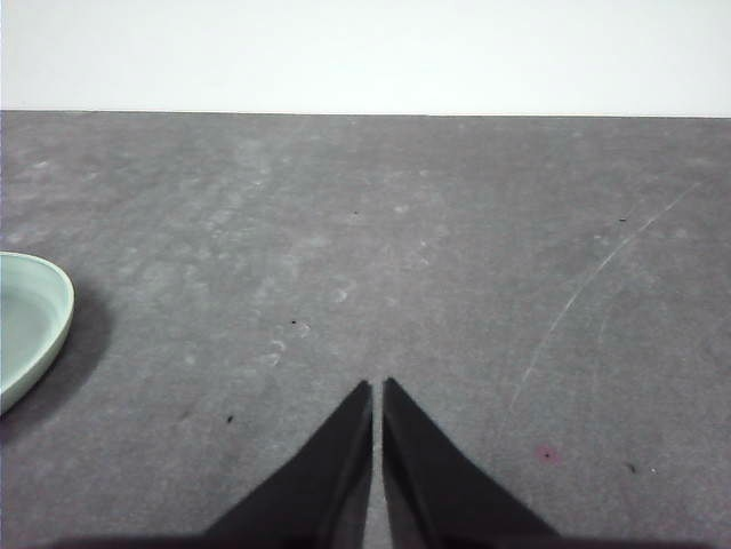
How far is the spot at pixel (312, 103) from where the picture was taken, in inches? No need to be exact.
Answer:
Looks like 28 inches.
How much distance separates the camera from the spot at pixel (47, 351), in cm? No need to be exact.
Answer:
The depth is 27 centimetres.
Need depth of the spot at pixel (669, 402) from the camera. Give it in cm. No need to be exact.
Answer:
It's about 27 centimetres away.
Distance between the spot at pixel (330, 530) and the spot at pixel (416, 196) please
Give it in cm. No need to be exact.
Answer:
Around 43 centimetres.
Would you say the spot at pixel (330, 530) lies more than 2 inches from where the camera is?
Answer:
yes
